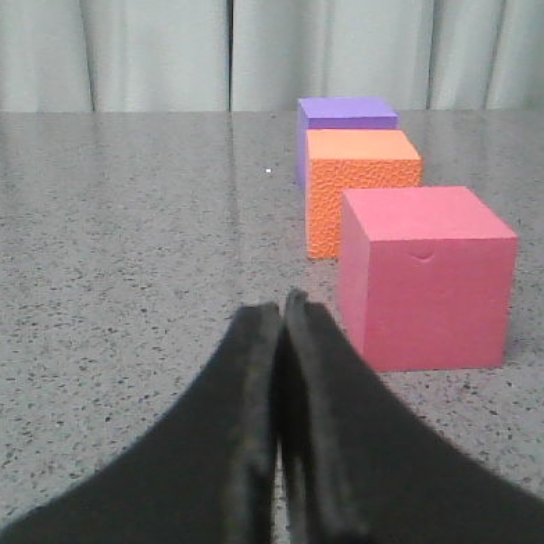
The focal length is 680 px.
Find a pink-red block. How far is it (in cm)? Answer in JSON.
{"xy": [428, 256], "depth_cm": 26.8}
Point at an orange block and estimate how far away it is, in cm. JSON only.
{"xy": [349, 158], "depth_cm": 36.7}
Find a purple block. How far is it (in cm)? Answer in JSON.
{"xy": [317, 111], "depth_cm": 47.3}
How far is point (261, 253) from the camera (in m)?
0.393
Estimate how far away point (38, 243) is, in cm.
40.5
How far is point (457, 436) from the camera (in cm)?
24.8
